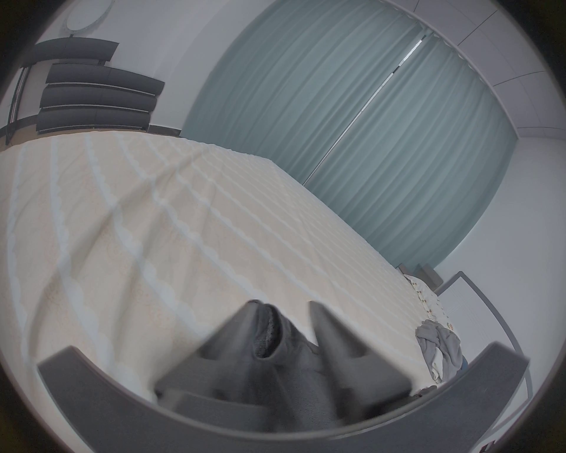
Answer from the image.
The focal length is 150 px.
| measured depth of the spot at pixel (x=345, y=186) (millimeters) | 1260 |
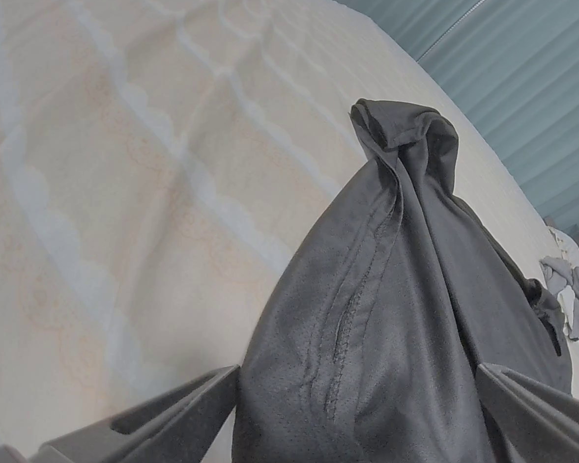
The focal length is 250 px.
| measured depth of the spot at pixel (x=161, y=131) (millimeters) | 135 |
